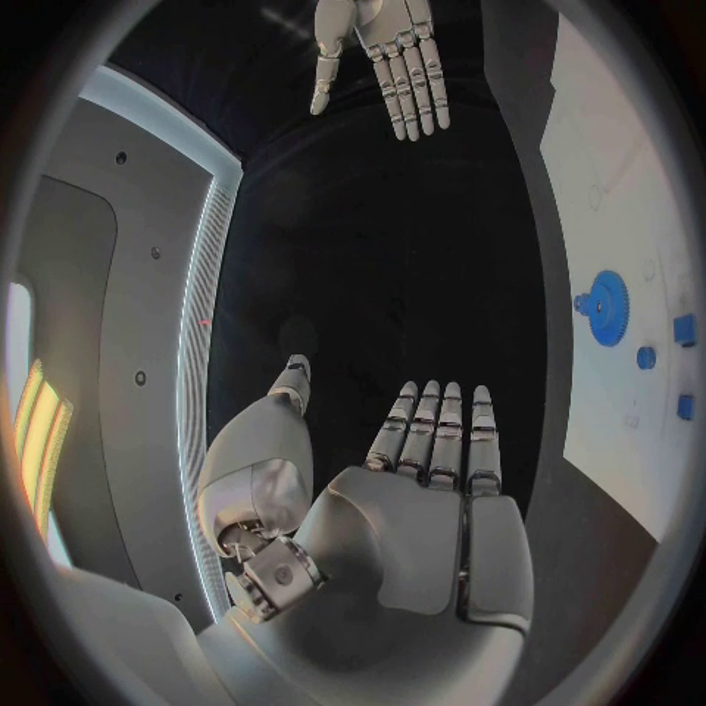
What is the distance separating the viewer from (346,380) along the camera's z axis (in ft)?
2.438

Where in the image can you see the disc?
(608, 305)

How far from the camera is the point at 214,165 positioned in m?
1.046

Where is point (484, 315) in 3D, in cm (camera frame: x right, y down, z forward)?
(41.0, -9.7, 55.3)

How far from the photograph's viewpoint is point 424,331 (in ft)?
2.085

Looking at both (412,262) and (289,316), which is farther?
(289,316)

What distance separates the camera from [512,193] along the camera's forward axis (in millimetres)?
506

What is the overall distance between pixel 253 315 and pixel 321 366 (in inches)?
20.28

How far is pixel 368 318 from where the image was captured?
724 mm

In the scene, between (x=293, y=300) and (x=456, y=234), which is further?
(x=293, y=300)

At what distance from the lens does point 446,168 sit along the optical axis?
0.612 meters

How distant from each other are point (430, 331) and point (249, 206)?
1352 millimetres

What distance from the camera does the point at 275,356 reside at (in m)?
0.915

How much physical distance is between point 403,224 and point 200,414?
1437 millimetres

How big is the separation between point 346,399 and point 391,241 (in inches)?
19.47

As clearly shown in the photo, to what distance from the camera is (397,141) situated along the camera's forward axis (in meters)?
0.682

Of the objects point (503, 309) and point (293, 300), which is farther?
point (293, 300)

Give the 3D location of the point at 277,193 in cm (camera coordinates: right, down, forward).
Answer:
(-47.3, -77.8, 101.1)
